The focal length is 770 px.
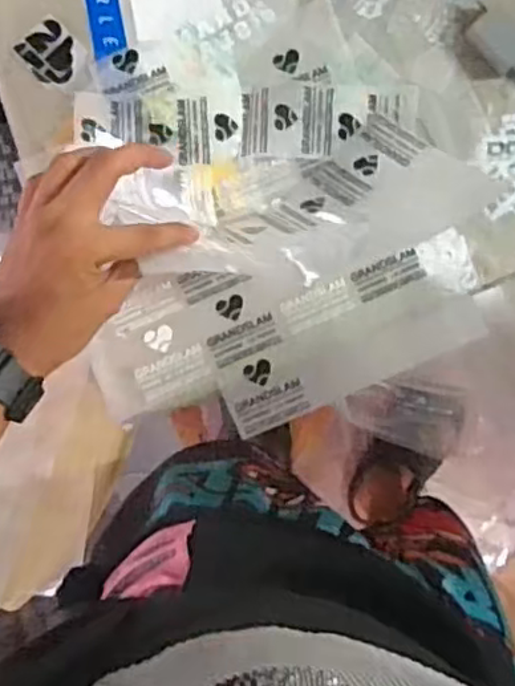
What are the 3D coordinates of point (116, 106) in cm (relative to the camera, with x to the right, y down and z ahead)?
(-11.9, -20.0, 62.2)

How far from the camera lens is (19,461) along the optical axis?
966mm

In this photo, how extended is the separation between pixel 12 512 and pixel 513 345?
625 millimetres

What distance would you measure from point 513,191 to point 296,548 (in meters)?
0.326

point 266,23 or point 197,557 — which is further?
point 266,23

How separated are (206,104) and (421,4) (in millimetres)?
202

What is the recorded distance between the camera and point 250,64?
2.028 ft

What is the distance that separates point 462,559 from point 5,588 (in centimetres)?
54.2

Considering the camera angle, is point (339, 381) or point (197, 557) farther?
point (339, 381)

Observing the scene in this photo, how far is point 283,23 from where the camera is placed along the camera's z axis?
0.618m

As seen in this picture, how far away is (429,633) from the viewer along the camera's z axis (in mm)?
592

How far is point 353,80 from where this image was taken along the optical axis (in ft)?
2.029

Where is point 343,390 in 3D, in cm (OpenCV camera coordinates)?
(6.9, 3.5, 63.5)

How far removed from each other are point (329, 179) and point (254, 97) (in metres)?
0.096

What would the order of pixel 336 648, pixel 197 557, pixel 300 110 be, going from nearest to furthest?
pixel 336 648 → pixel 197 557 → pixel 300 110

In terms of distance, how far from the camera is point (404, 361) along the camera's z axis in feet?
2.105

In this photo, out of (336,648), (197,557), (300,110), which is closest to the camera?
(336,648)

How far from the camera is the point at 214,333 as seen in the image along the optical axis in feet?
2.080

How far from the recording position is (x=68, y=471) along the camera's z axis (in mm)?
960

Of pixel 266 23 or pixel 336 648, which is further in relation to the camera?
pixel 266 23

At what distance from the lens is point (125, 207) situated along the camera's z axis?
1.821 feet

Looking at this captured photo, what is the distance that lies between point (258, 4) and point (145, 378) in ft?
1.075

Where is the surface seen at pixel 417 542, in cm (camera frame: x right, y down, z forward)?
(14.9, 17.8, 75.5)
